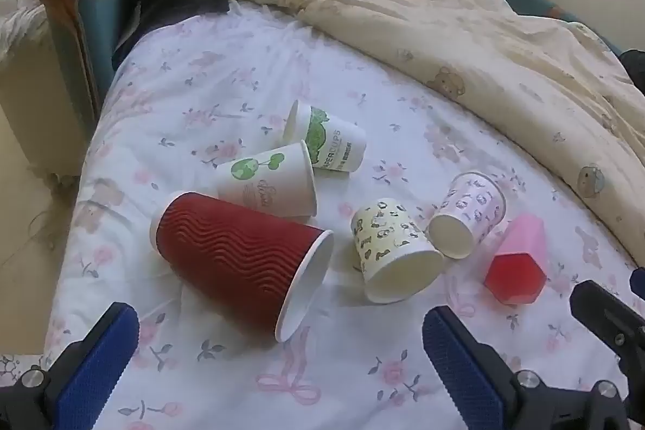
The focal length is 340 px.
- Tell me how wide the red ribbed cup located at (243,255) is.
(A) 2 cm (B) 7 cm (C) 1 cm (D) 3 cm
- B
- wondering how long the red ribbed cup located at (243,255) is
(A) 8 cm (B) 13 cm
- B
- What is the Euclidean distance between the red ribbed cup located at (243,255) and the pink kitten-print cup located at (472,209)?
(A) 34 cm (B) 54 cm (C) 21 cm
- C
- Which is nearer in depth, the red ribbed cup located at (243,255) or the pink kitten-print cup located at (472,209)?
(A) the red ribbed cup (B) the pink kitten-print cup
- A
